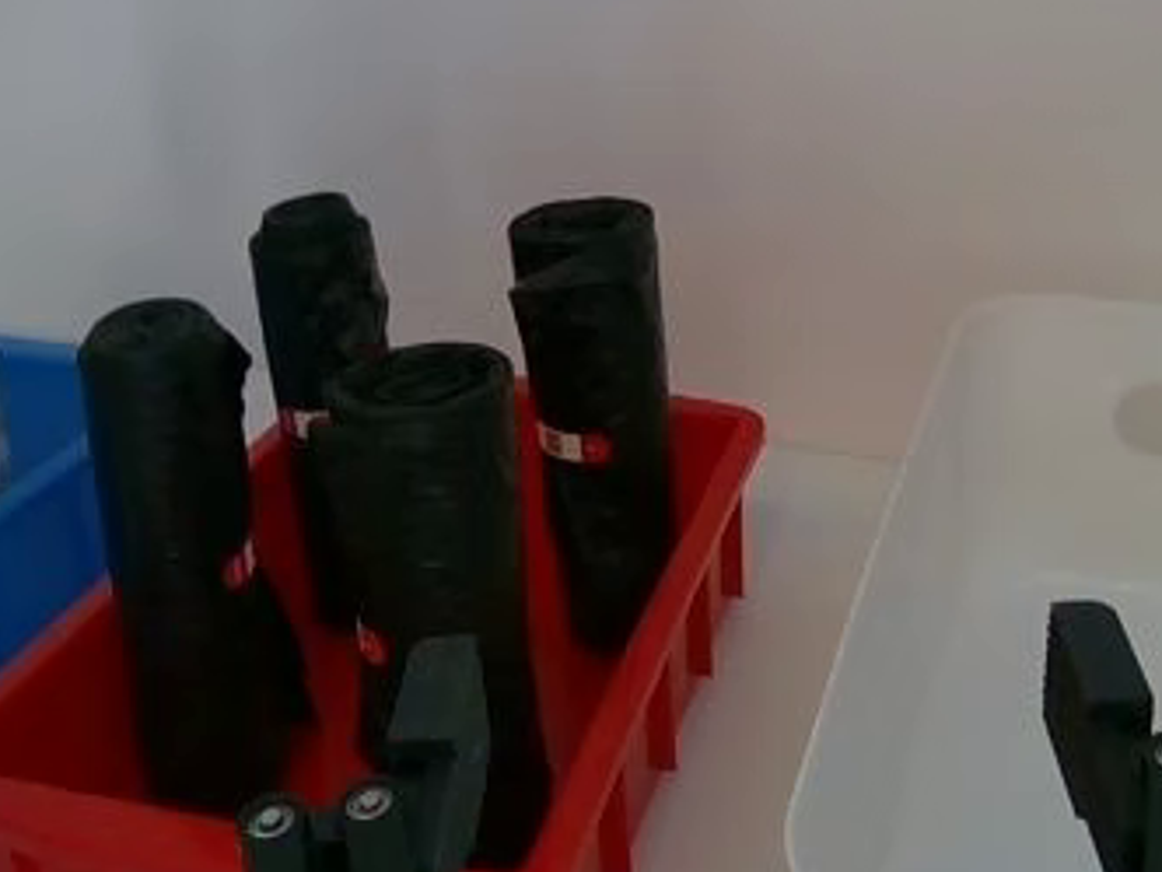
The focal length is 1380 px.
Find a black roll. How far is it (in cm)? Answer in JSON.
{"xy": [222, 702], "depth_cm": 39.7}
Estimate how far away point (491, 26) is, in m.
0.59
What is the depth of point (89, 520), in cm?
50.2
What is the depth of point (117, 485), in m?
0.37
